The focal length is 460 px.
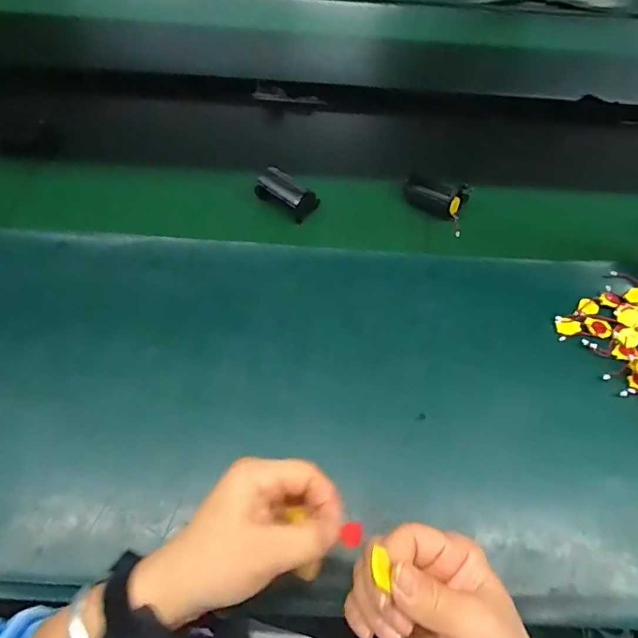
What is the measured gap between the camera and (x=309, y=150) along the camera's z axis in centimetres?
74.9

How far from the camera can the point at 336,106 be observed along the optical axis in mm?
724

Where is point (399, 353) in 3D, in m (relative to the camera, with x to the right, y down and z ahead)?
(0.081, 0.035, 0.462)

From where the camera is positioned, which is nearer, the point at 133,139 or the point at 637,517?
the point at 637,517

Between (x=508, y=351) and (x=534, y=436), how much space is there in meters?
0.09

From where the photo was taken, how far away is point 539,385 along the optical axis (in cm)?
45.2

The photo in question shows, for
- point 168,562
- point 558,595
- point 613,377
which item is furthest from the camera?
point 613,377

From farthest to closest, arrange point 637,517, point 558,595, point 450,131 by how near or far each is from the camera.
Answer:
point 450,131 → point 637,517 → point 558,595

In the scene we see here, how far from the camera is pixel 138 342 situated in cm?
46.0

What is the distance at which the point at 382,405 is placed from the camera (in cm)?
44.2

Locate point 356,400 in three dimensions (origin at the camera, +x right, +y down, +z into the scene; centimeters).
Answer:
(3.6, 7.9, 44.4)

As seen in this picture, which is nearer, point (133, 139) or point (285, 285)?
point (285, 285)

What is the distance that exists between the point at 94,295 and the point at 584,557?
0.52 metres

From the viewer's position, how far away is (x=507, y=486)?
15.96 inches

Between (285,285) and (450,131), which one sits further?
(450,131)

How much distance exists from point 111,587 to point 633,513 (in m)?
0.42

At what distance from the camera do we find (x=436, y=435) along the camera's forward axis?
0.43m

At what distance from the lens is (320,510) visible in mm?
292

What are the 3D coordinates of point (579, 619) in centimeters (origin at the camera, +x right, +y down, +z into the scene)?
(20.4, 23.5, 35.8)

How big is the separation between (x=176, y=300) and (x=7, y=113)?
2.472 ft

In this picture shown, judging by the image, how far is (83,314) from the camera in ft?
1.54

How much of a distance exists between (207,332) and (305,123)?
415 millimetres

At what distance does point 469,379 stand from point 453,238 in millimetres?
198
